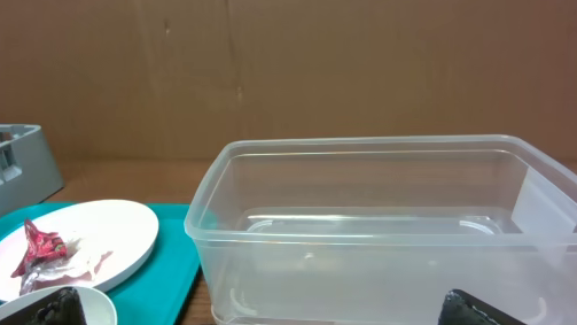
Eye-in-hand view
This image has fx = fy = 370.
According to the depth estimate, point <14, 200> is 495 mm from the camera.
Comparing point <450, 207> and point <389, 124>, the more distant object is point <389, 124>.
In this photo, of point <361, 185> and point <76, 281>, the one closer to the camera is point <76, 281>.
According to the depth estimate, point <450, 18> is 526 mm from the camera.
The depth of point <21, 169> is 506 mm.
